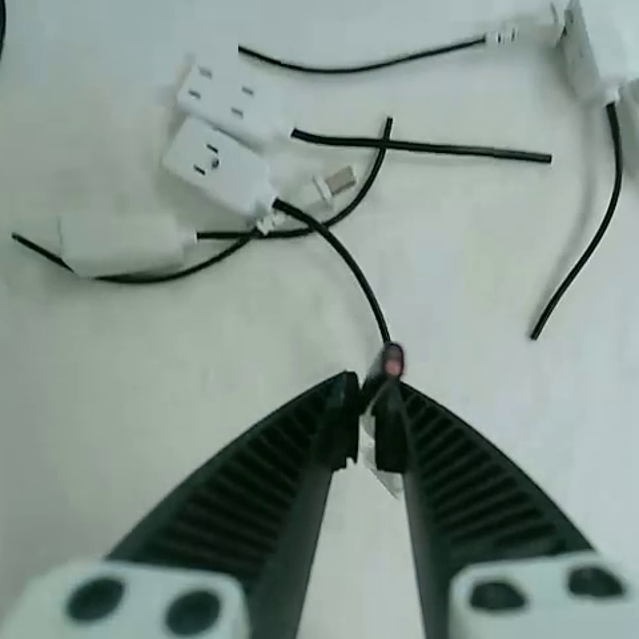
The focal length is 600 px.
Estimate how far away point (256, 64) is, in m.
0.318
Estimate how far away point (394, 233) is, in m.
0.308
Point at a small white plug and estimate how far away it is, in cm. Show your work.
Location: (593, 45)
Opposite edges: (565, 57), (622, 43)
Span in the image = sqrt((622 - 565)^2 + (57 - 43)^2) = 59 px
True span ≈ 2.9 cm
Depth = focal length * true span / span in the image = 600 * 2.9 / 59 = 29.5 cm
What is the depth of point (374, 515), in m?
0.288
